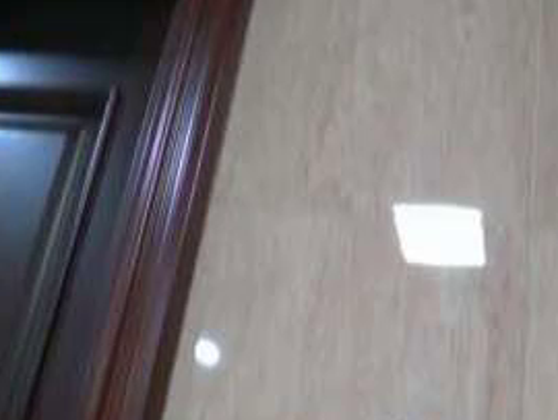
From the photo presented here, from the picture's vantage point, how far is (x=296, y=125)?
54.0cm

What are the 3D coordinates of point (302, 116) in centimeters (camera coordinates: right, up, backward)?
(2.2, 5.4, -54.1)

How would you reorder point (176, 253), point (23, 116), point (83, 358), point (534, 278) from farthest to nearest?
point (23, 116), point (83, 358), point (176, 253), point (534, 278)

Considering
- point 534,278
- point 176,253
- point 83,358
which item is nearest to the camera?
point 534,278

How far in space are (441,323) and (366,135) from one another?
0.433ft

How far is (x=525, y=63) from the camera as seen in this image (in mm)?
500

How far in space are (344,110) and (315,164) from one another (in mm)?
41

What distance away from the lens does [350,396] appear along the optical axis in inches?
17.43

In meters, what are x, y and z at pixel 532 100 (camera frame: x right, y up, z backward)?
(0.191, 0.064, -0.486)

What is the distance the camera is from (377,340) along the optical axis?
0.453 m

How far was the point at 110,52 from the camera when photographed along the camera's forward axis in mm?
765

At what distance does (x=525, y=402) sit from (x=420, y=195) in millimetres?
140

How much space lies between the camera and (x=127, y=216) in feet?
1.787

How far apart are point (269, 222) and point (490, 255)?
0.545 feet

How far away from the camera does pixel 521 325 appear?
42.4 centimetres

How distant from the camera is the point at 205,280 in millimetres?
510

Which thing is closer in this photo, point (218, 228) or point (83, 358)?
point (218, 228)

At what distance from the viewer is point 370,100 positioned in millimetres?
528

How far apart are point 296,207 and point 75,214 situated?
287 mm

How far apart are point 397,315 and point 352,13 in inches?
8.17

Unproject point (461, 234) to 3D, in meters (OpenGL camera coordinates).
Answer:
(0.131, -0.012, -0.464)

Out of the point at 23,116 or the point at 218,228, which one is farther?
the point at 23,116

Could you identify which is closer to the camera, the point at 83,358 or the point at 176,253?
the point at 176,253
